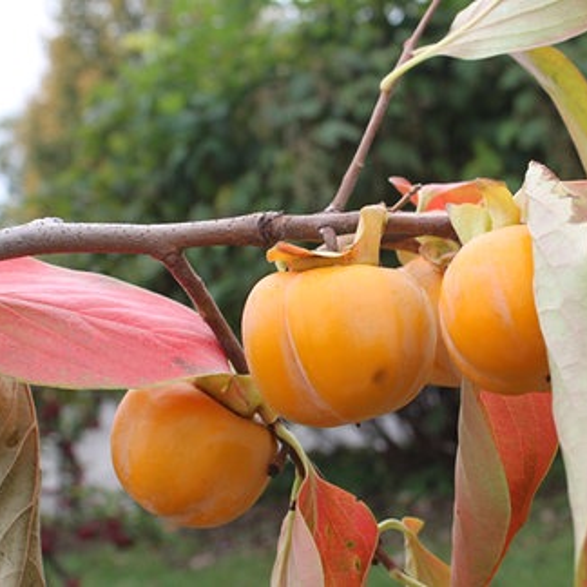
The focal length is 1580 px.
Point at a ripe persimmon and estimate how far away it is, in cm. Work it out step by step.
Position in the image: (337, 343)
Edges: (245, 346), (435, 337)
Span in the image = sqrt((435 - 245)**2 + (346 - 337)**2) = 190 px
Physical span ~ 5.5 cm
Distance = focal length * physical span / span in the image = 1580 * 5.5 / 190 = 45.7 cm
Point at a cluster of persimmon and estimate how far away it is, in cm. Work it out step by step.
Position in the image: (336, 363)
Edges: (118, 471), (531, 265)
Span in the image = sqrt((531 - 118)**2 + (471 - 265)**2) = 462 px
Physical span ~ 13.5 cm
Distance = focal length * physical span / span in the image = 1580 * 13.5 / 462 = 46.2 cm
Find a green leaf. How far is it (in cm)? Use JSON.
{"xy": [577, 111], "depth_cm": 60.1}
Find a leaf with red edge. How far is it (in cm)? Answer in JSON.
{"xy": [58, 327], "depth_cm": 48.9}
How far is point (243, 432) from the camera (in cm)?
52.8
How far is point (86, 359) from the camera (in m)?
0.48
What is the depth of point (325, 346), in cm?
45.6
